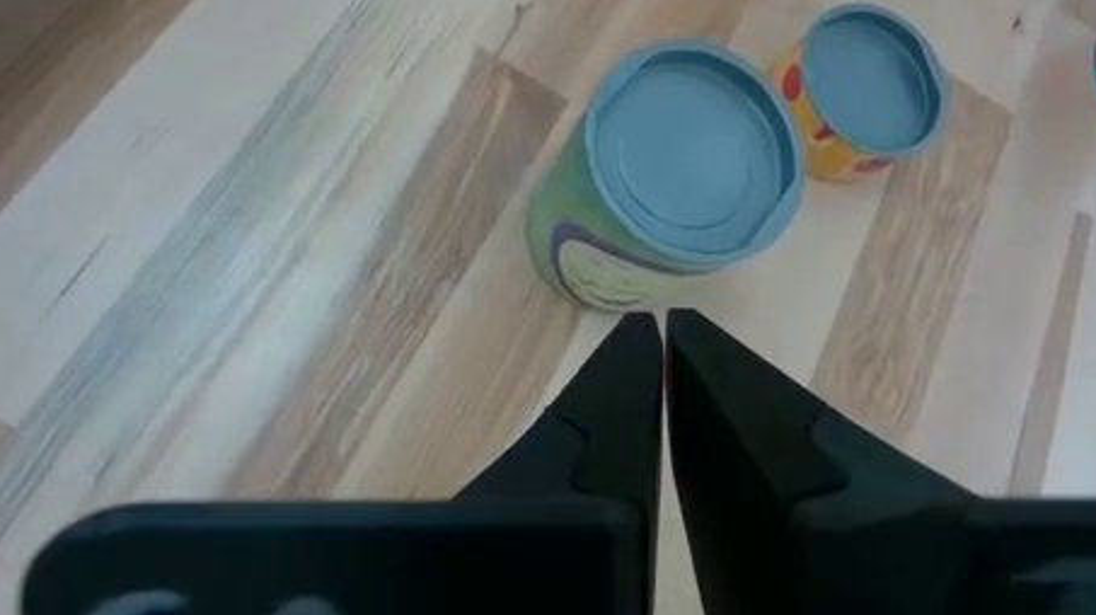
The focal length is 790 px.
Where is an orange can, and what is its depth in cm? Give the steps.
Position in the image: (857, 78)
Edge pixels: (832, 9), (892, 163)
Span in pixels = sqrt((892 - 832)^2 + (163 - 9)^2) = 165 px
Real span: about 6.6 cm
Distance from the camera = focal length * real span / span in pixels = 790 * 6.6 / 165 = 31.6 cm
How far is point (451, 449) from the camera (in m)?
0.256
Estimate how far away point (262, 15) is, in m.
0.281
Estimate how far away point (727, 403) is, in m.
0.077
